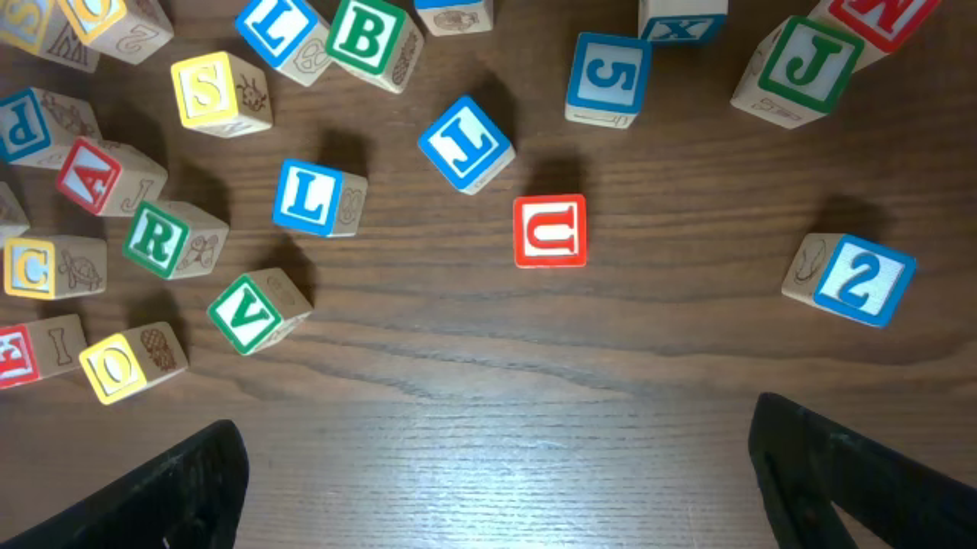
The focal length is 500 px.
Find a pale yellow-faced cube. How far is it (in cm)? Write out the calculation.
Pixel: (133, 359)
Endpoints: (119, 332), (147, 388)
Size in pixels = √((147 − 119)² + (388 − 332)²) = 63 px
Actual size ≈ 3.1 cm
Distance = focal length × actual size / size in pixels = 500 × 3.1 / 63 = 24.6 cm
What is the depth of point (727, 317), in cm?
23.0
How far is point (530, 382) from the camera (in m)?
0.247
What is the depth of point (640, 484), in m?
0.243
